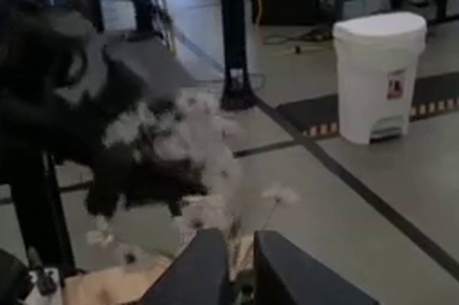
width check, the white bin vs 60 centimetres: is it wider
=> no
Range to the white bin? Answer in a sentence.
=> The white bin is at a depth of 274 centimetres.
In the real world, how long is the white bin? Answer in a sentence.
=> The longest measurement of the white bin is around 64 centimetres.
